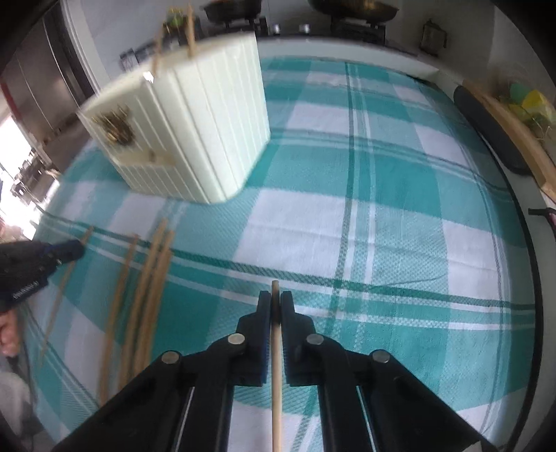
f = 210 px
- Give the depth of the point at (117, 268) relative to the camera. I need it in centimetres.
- 16.7 centimetres.
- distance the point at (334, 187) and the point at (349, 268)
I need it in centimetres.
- Approximately 7.6 centimetres.
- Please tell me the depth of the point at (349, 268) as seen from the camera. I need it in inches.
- 5.8 inches, roughly.
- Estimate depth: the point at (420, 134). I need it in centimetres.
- Estimated at 21.6 centimetres.
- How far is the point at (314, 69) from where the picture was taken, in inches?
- Roughly 13.5 inches.
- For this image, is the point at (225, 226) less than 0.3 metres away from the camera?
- Yes
